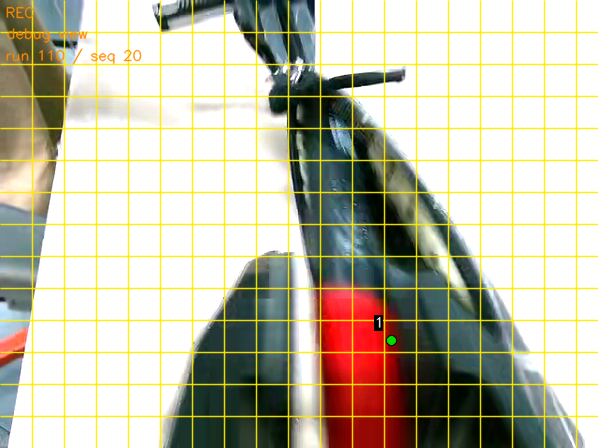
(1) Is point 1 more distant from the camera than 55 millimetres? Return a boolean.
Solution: True
